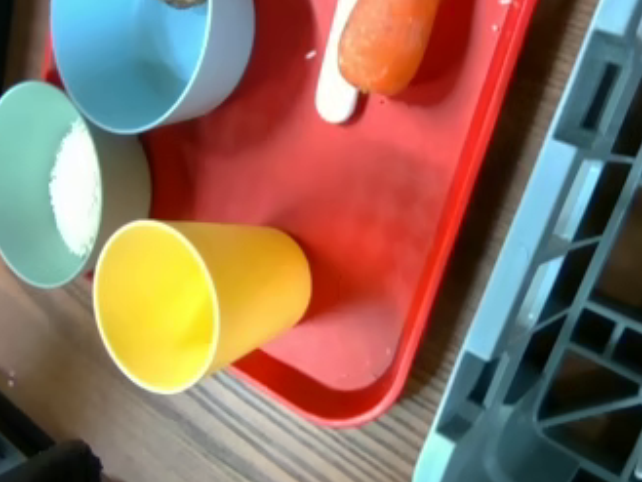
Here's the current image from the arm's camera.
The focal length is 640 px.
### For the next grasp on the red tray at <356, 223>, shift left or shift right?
Going by the photo, left.

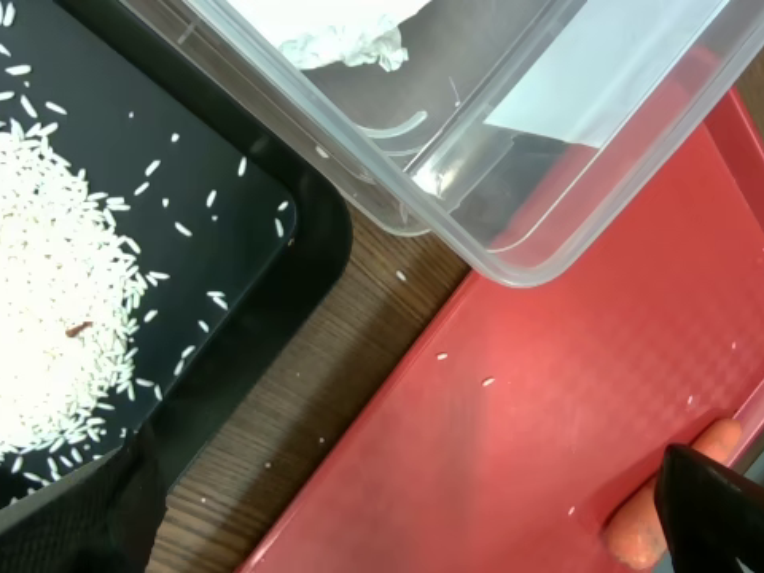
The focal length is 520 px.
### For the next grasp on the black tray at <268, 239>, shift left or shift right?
Going by the photo, left.

